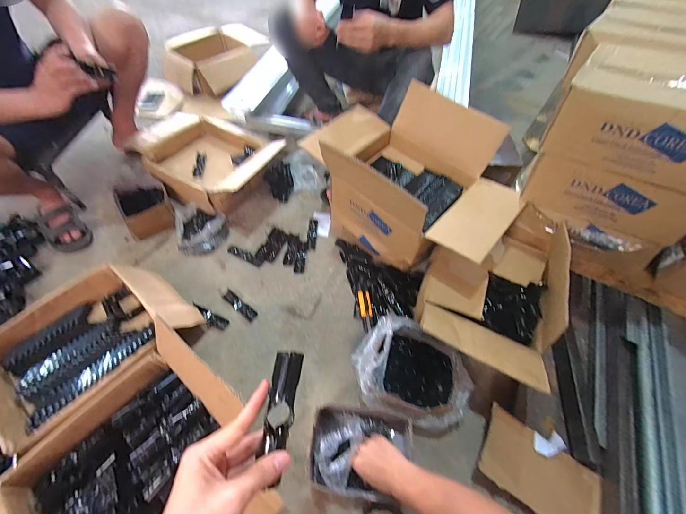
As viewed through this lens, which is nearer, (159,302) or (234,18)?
(159,302)

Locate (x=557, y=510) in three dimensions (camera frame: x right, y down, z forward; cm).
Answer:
(43.6, 51.7, 62.1)

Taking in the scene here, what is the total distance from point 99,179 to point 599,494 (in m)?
1.76

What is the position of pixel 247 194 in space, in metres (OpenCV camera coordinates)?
(-0.347, -0.226, 1.105)

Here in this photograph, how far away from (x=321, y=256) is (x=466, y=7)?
1.69 metres

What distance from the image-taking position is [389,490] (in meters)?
0.54

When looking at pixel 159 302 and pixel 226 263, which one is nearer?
pixel 159 302

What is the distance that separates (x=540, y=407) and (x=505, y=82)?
162.8 cm

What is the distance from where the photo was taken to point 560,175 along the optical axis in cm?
66.6

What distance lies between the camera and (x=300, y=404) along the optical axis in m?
0.75

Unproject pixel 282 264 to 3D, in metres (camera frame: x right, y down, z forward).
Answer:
(-0.190, 0.024, 0.962)

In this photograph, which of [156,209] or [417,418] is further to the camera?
[156,209]

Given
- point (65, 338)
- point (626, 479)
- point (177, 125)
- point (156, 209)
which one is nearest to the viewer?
point (626, 479)

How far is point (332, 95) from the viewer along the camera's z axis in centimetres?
126.4

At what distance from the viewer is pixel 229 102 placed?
1129 mm

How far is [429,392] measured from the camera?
726mm

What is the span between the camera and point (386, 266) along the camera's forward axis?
3.075ft

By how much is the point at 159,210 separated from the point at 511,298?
1.10m

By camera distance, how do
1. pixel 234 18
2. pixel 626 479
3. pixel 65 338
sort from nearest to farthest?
pixel 626 479
pixel 65 338
pixel 234 18

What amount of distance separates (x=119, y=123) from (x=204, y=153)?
0.35 m

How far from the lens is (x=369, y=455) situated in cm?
59.2

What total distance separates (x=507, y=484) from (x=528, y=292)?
0.42m

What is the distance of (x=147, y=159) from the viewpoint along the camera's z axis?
3.481 ft
